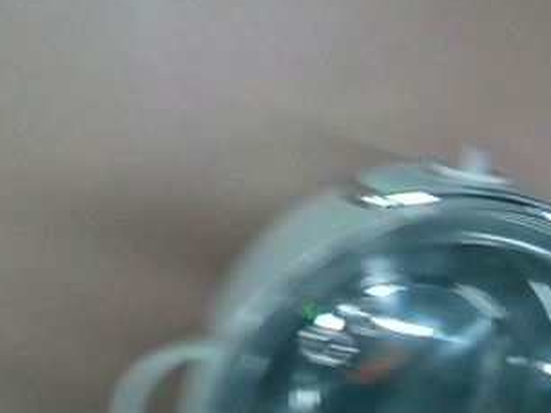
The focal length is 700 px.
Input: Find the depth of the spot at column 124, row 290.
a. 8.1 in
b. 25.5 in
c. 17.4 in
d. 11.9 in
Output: c
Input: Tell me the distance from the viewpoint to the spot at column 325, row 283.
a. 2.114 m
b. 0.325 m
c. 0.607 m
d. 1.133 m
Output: b
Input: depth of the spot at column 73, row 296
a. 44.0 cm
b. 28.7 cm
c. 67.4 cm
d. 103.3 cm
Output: a
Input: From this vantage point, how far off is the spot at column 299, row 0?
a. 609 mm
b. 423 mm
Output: b
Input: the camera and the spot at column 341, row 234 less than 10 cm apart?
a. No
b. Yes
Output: a
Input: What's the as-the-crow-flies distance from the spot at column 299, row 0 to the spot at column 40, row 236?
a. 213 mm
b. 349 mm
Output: a
